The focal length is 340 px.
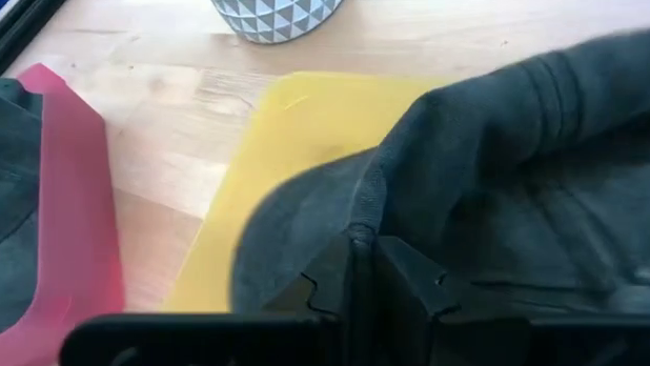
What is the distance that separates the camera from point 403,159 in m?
0.131

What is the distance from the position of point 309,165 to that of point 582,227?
0.539 ft

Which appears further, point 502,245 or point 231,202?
point 231,202

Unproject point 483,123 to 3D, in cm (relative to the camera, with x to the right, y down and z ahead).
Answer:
(6.6, -2.5, 14.0)

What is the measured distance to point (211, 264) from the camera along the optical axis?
24.2 centimetres

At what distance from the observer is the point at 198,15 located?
0.397m

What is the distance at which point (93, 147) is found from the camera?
31.5 centimetres

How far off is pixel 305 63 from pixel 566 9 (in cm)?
20.0

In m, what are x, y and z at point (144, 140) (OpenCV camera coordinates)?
(-0.172, -0.041, 0.329)

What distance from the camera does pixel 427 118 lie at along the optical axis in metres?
0.136

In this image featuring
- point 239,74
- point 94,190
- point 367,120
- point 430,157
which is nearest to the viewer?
point 430,157

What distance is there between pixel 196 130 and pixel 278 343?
30.3cm

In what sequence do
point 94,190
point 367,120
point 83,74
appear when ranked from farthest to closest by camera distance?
point 83,74 > point 94,190 > point 367,120

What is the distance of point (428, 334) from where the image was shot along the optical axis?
6.2 centimetres

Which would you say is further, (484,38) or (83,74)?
(83,74)

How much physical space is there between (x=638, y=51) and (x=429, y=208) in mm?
113

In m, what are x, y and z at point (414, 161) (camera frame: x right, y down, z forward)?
(0.035, -0.008, 0.135)

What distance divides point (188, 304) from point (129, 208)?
114 mm

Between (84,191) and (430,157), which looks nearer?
(430,157)

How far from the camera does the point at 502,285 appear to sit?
16.5 centimetres

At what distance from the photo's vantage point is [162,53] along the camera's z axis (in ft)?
1.269

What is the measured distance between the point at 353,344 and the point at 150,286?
0.216 m

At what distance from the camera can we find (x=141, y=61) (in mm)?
393
